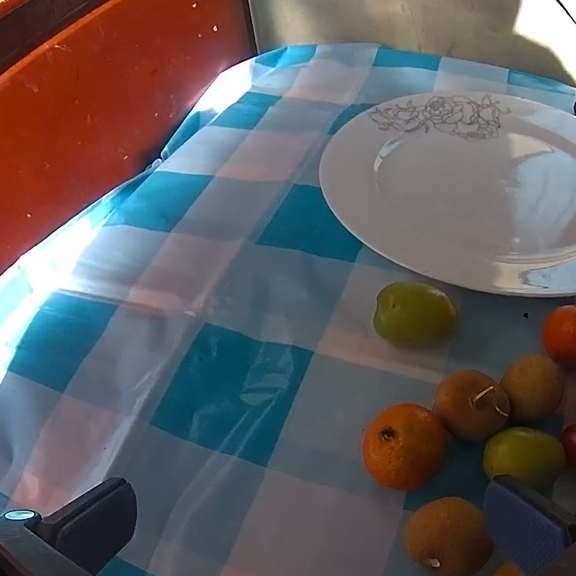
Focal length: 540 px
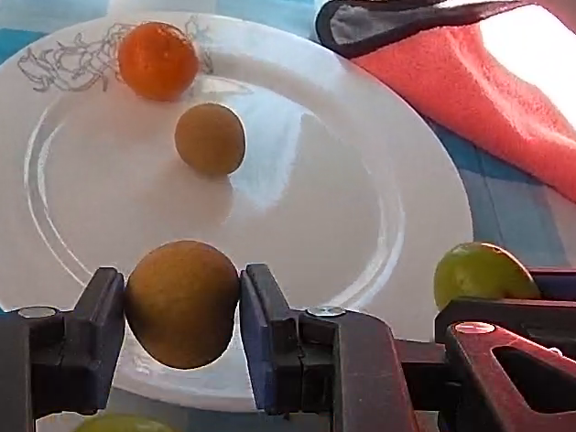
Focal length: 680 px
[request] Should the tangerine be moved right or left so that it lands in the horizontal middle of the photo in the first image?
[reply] Left.
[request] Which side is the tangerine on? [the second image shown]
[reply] Left.
